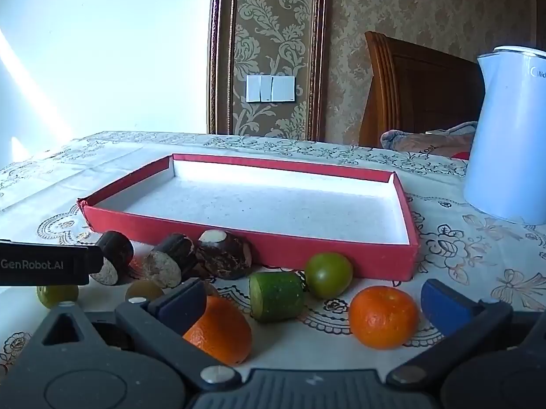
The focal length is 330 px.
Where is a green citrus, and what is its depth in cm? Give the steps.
Location: (329, 274)
Opposite edges: (326, 252), (332, 298)
Span in the image = √((332 − 326)² + (298 − 252)²) = 46 px
True span ≈ 3.4 cm
Distance = focal length × true span / span in the image = 330 × 3.4 / 46 = 24.4 cm
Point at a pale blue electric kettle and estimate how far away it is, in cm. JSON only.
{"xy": [520, 134], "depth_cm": 35.5}
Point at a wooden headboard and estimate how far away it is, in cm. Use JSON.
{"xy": [420, 91], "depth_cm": 133.4}
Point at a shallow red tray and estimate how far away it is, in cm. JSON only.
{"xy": [253, 242], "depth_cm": 25.0}
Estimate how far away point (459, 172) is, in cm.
56.9
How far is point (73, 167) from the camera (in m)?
0.48
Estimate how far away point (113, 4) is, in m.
0.73
